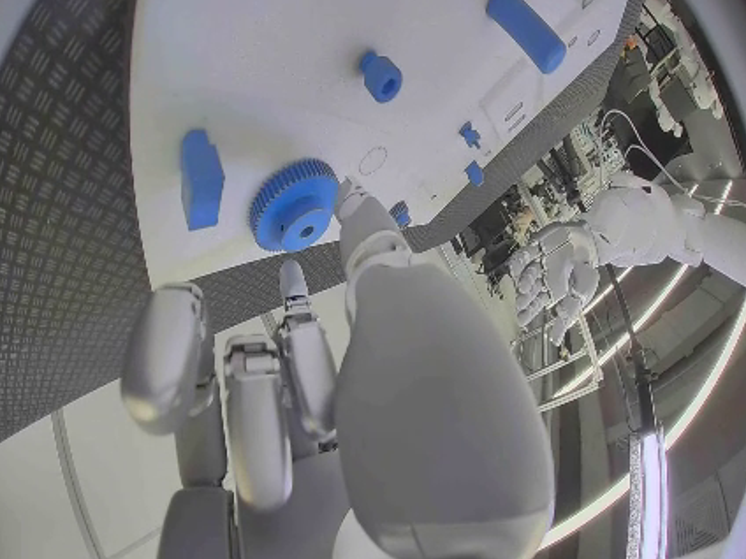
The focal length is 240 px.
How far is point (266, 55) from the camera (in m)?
0.061
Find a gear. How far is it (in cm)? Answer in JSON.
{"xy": [294, 203], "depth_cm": 13.1}
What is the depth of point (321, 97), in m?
0.091
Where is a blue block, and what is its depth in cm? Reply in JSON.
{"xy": [201, 178], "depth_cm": 6.5}
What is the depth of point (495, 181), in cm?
44.5
